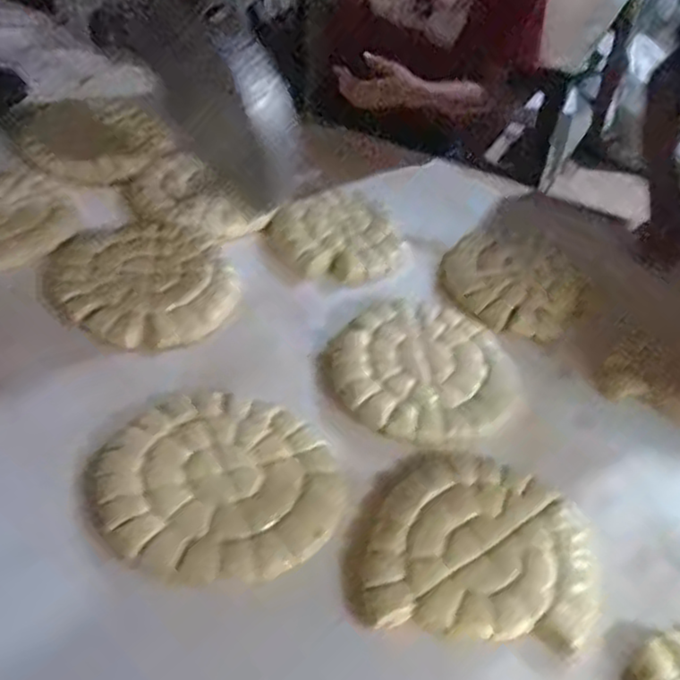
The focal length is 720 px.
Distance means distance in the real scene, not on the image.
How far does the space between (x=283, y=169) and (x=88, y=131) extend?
1.298ft

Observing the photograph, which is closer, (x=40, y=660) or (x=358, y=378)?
(x=40, y=660)

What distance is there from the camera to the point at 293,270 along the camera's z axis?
108.9 centimetres

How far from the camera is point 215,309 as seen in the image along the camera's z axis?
1028 mm

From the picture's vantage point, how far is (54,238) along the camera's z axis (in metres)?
1.10

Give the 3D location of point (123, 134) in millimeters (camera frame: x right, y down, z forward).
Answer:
(-414, -397, 1417)

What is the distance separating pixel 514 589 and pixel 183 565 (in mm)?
347

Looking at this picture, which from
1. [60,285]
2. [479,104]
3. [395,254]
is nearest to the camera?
[60,285]

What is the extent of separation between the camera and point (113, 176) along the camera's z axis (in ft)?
4.09

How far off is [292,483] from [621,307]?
0.57 metres

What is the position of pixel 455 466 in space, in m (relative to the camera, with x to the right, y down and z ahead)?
(0.139, 0.151, 0.847)

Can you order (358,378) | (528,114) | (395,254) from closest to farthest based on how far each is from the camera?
(358,378)
(395,254)
(528,114)

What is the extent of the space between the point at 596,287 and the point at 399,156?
594 mm

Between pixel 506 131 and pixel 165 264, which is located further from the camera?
pixel 506 131

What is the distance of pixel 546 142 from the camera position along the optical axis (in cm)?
215.6

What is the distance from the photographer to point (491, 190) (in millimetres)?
1292

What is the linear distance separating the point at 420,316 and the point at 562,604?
434mm

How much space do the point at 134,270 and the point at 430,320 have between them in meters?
0.43

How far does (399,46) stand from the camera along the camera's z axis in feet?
4.30

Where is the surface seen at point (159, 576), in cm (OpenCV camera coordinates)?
(-18.5, 24.5, 75.8)

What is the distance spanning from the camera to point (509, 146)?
2.17 meters

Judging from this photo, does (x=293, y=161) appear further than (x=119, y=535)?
Yes

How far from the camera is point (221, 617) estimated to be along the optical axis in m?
0.74
